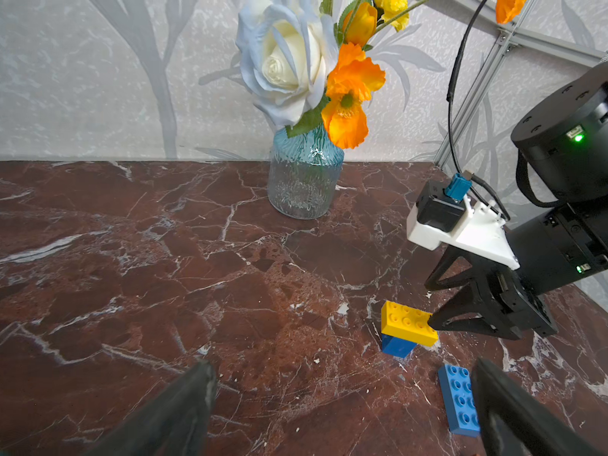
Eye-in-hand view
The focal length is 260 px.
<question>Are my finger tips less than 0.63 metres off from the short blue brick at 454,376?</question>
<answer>Yep</answer>
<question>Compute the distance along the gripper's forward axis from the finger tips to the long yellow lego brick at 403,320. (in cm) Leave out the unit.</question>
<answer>15.9</answer>
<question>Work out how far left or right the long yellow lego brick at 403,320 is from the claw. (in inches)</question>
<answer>2.8 to the right</answer>
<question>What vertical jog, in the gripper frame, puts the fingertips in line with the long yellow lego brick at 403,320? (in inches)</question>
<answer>5.5 down</answer>
